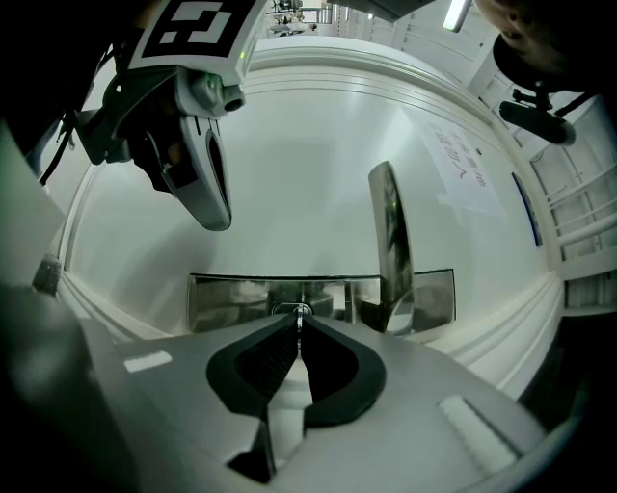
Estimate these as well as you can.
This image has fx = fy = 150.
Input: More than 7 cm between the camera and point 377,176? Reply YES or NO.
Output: YES
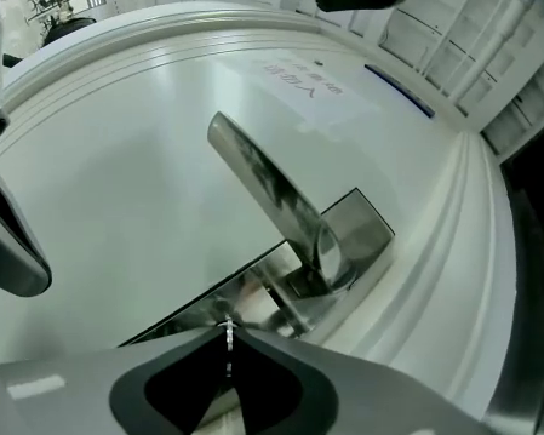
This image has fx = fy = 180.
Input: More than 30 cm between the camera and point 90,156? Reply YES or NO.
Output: NO
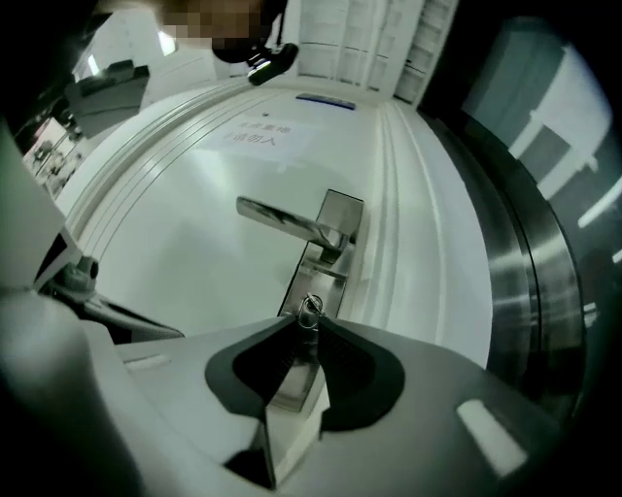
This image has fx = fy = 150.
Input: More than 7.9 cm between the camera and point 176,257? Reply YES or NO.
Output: YES
